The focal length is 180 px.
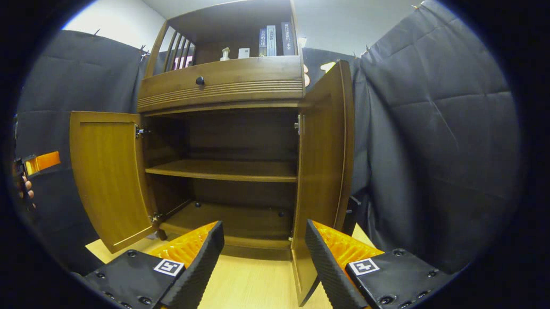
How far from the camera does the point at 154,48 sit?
42.1cm

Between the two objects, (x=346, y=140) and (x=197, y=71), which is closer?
(x=346, y=140)

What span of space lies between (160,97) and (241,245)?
24.91 inches

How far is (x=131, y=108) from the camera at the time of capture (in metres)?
0.87

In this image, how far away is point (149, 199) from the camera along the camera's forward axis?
1.672 feet

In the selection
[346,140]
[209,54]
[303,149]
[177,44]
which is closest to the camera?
[346,140]

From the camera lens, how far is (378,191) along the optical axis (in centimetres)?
92.4

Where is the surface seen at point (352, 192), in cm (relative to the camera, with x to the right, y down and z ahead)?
(53.1, 29.8, 105.2)

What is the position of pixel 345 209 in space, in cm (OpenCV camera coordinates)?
(7.3, 6.4, 15.7)

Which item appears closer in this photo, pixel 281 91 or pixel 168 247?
pixel 168 247

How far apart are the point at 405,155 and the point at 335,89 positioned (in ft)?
2.97

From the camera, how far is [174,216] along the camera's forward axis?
638 millimetres

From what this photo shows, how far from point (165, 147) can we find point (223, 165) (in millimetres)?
298

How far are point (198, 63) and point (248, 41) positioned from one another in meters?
0.32

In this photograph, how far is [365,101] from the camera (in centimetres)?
107.0

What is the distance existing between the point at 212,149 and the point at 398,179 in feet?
3.49

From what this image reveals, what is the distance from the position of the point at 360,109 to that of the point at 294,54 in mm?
791

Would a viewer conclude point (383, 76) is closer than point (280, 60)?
No

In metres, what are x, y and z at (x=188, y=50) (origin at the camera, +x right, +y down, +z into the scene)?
(-0.465, -0.647, 0.674)

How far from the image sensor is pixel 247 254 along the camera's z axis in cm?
56.9

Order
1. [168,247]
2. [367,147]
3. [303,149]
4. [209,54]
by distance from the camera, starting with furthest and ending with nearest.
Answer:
1. [367,147]
2. [209,54]
3. [303,149]
4. [168,247]

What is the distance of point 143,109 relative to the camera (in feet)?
1.41

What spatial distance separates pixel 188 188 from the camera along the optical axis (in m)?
0.83
